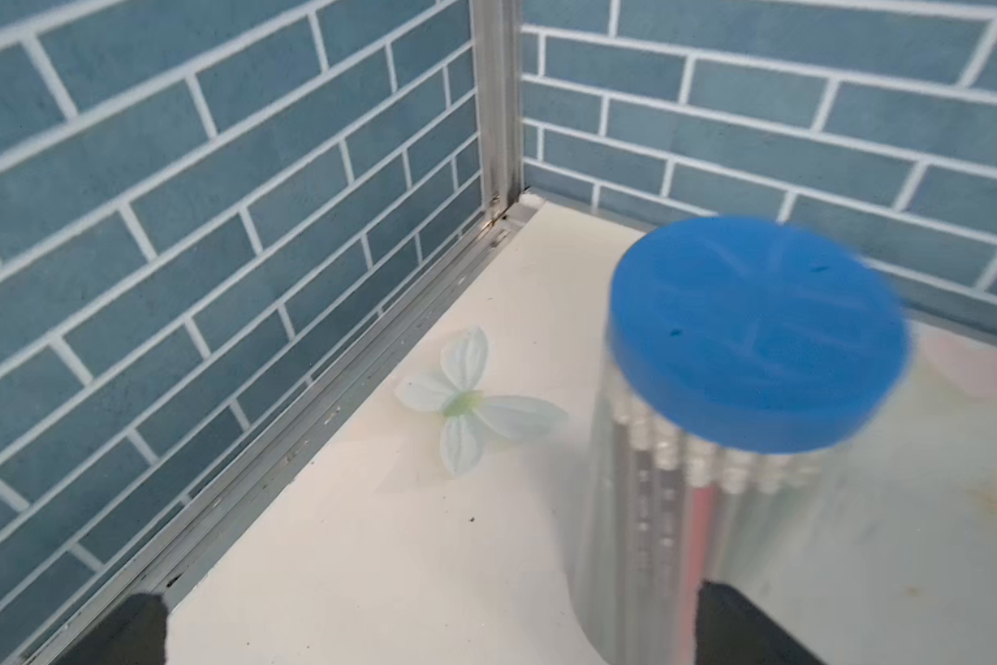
Relative to my fingers, the blue lid is on my right.
The approach-axis offset between the TCP and the blue lid is 6.0 cm.
